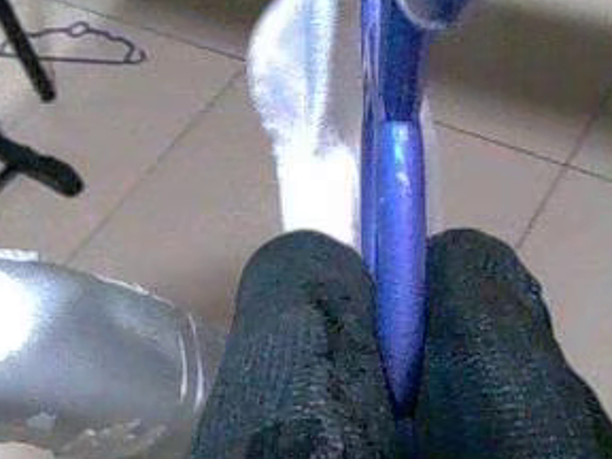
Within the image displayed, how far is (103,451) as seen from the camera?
46.5 centimetres

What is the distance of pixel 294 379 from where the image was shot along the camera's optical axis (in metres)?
0.066

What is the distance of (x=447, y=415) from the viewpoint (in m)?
0.068

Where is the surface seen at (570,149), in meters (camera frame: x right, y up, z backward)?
(0.355, 0.108, -1.135)

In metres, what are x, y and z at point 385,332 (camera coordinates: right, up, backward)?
(0.007, -0.009, -0.076)

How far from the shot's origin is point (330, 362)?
6.8 cm

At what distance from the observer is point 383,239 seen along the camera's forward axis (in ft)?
0.275

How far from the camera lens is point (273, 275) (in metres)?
0.081

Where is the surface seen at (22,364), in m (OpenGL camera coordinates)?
(-0.133, -0.063, -0.405)

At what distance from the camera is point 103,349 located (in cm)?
43.4

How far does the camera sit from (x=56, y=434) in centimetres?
43.5

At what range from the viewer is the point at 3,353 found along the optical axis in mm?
401
